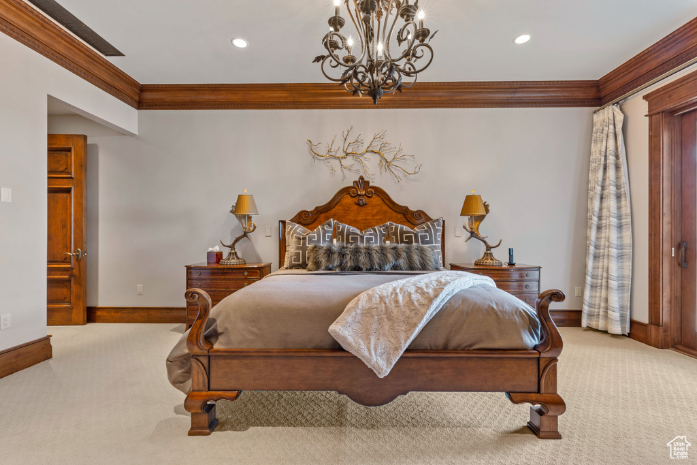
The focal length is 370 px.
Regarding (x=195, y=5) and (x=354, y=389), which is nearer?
(x=354, y=389)

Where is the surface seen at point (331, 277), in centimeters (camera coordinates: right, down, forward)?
(-13, 34, 278)

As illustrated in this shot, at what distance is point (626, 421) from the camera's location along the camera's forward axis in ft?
6.58

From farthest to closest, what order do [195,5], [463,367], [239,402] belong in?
1. [195,5]
2. [239,402]
3. [463,367]

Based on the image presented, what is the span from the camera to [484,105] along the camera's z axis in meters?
4.27

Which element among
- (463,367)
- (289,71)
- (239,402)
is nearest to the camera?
(463,367)

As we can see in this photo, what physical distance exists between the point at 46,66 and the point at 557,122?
5098 millimetres

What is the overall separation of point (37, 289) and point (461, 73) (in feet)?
14.5

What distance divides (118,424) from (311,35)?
3.12 metres

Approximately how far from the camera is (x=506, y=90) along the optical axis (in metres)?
4.20

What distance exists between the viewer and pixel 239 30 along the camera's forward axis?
3082 mm

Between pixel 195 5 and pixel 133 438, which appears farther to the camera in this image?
pixel 195 5

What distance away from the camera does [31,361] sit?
287 centimetres

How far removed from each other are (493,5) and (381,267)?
2.22 m

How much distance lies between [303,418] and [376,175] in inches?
114

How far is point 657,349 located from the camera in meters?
3.30

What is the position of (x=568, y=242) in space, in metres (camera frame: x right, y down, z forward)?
(2.55, 0.11, 4.23)

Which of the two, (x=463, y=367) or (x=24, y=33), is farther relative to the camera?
(x=24, y=33)

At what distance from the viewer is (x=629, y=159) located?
3.77 meters

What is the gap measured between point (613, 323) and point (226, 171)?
14.7 ft

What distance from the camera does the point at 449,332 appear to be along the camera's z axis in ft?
6.10

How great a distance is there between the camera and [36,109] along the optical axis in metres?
2.96

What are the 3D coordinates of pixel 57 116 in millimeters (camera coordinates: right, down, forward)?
(-3448, -1371, 4328)
